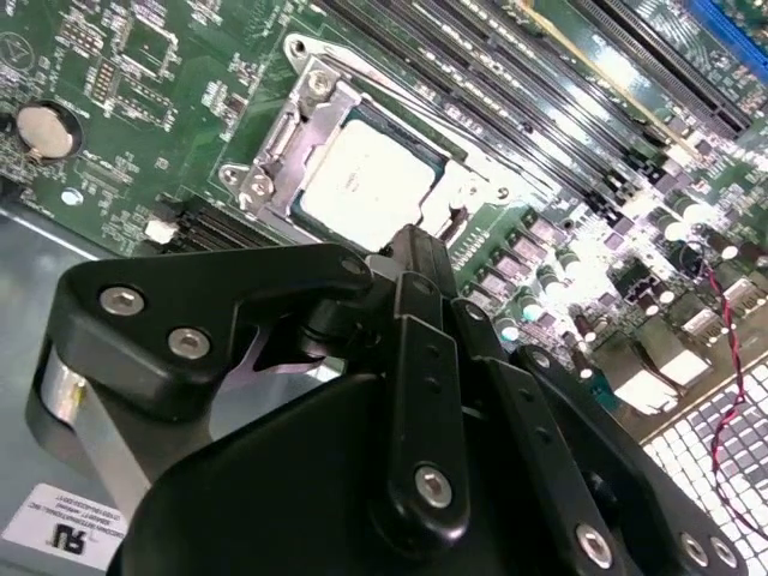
[request] In image coordinates, is the cpu located right or left of the motherboard at (131, 84)?
[reply] right
[request] Which direction on screen, down or up, brings the cpu to the motherboard at (131, 84)?
[reply] up
[request] is the cpu more than 0.8 in across
[reply] yes
